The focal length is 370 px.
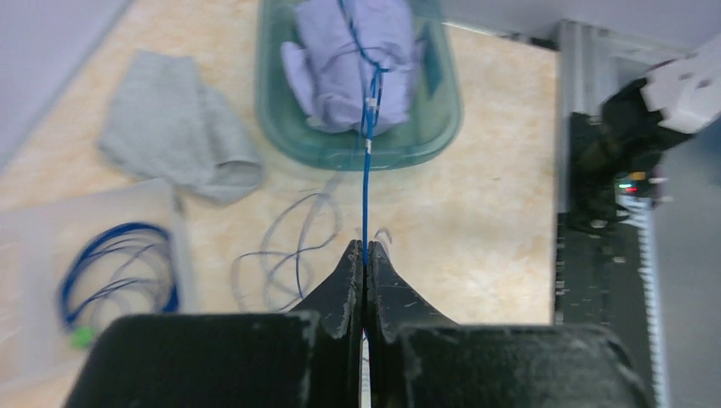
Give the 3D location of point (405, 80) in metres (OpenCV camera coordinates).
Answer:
(0.054, -0.171, 0.509)

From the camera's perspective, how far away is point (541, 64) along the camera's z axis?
0.619 meters

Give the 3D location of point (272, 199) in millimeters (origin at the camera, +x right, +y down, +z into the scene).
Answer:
(-121, -6, 473)

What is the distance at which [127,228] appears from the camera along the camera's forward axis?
1.416 feet

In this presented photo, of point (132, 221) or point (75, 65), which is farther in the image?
point (75, 65)

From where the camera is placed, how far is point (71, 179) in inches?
18.05

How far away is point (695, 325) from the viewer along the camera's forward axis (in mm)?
454

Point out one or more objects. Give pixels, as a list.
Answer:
- cable (366, 170)

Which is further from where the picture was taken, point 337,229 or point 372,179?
point 372,179

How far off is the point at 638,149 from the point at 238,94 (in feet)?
1.709

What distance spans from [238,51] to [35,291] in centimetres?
40.8

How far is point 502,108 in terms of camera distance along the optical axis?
0.571 m

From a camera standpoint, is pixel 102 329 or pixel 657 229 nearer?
pixel 102 329

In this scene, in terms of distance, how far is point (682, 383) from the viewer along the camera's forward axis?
1.390 ft

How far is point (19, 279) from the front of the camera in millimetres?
396

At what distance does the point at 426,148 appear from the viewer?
43.2cm

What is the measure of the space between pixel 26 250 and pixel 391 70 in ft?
1.575

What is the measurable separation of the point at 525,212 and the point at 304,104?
1.097 ft
